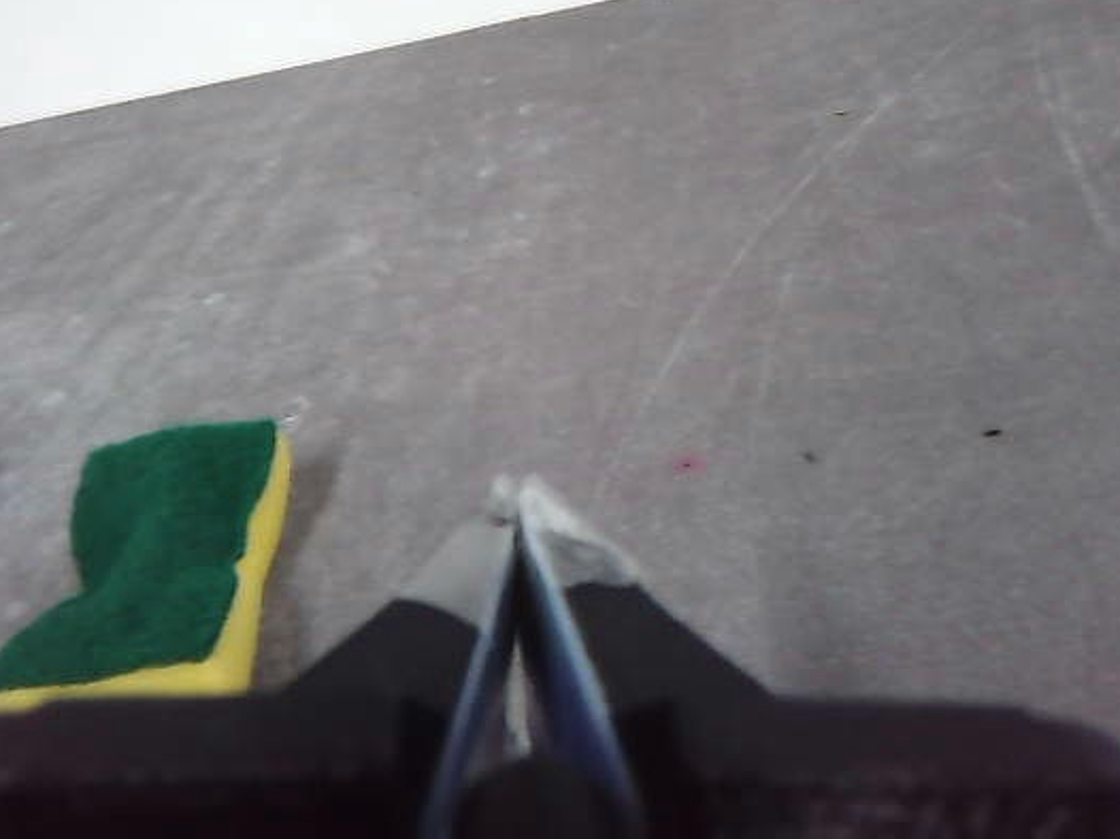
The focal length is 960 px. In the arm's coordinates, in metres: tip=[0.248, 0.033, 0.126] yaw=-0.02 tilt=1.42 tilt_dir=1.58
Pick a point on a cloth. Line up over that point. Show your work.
Cloth: pixel (165, 563)
Going straight down, the gripper lands: below the picture
Offset right in the picture ≈ -0.119 m
Offset up in the picture ≈ 0.101 m
Picture right, in the arm's axes = (cos(yaw), sin(yaw)) = (cos(-0.02), sin(-0.02)) = (1.000, -0.020)
Picture up, in the arm's axes = (-sin(yaw), cos(yaw)) = (0.020, 1.000)
Move = offset right × picture right + offset up × picture up = -0.119 × (1.000, -0.020) + 0.101 × (0.020, 1.000) = (-0.117, 0.103) m
Target = tip + move = (0.248, 0.033) + (-0.117, 0.103) = (0.131, 0.136) m
Distance to move = √((-0.117)² + 0.103²) = 0.156 m
Lined up already (within 0.02 m)? 0.156 ≥ 0.02, so no
